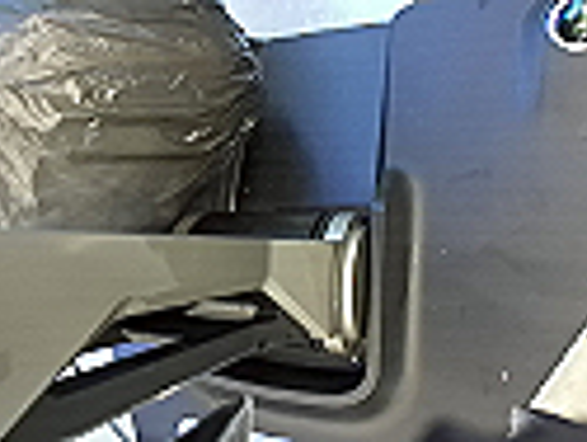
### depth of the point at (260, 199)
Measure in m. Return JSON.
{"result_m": 0.48}

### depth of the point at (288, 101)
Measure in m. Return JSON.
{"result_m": 0.49}

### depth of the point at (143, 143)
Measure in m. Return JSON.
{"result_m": 0.33}

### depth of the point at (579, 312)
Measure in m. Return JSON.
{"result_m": 0.34}

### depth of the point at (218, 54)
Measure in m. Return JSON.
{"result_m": 0.35}

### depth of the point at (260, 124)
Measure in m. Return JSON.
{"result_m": 0.50}

